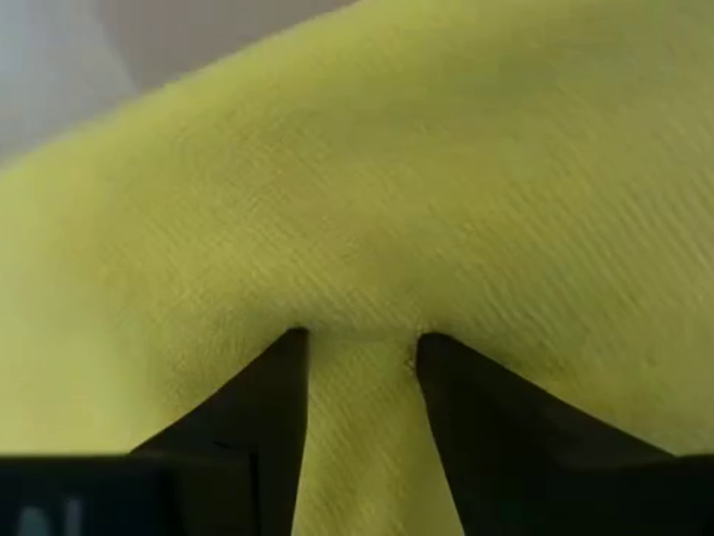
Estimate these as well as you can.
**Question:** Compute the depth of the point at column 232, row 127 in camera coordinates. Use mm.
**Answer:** 100

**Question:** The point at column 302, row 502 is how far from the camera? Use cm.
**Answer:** 11.5

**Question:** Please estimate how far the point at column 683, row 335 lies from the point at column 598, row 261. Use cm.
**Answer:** 2.0

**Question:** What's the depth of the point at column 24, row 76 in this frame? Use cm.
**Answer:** 10.0

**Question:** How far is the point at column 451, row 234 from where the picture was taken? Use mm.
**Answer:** 93

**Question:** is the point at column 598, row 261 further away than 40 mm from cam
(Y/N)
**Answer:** Y

